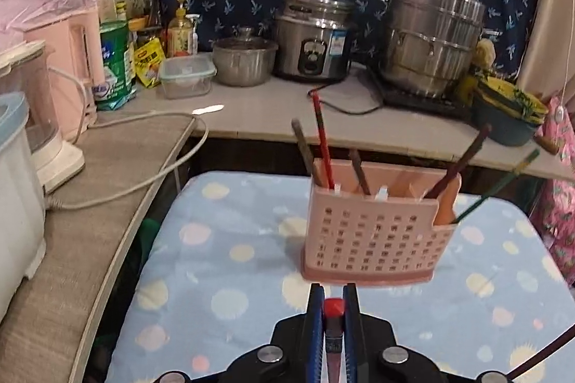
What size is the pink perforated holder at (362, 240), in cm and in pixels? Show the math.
Physical size ≈ 15.8 cm
Edge pixels: (374, 285), (386, 164)
Apparent size = sqrt((386 - 374)^2 + (285 - 164)^2) = 122 px
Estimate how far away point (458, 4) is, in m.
0.64
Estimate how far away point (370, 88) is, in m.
0.94
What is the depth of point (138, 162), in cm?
43.6
